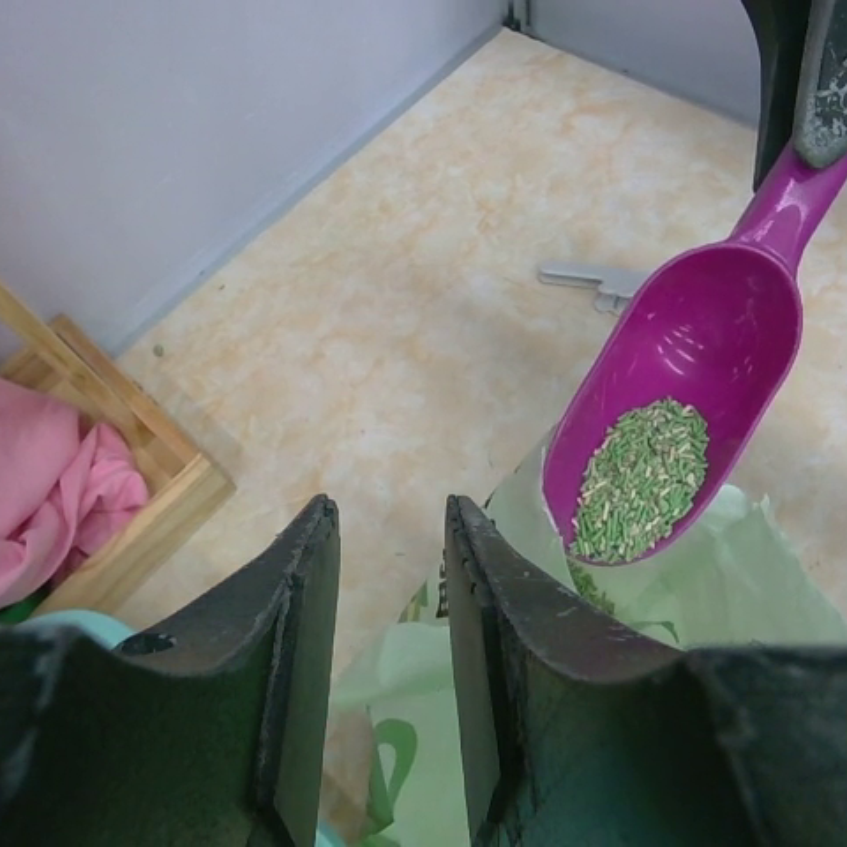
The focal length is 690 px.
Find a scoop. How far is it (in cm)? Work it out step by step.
Location: (706, 336)
Edge pixels: (634, 297), (780, 383)
Size in the image = √((780 - 634)² + (383 - 297)²) = 169 px
True size ≈ 5.7 cm
Distance = focal length × true size / size in the image = 690 × 5.7 / 169 = 23.3 cm
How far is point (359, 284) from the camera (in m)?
0.648
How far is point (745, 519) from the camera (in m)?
0.267
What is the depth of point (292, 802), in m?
0.081
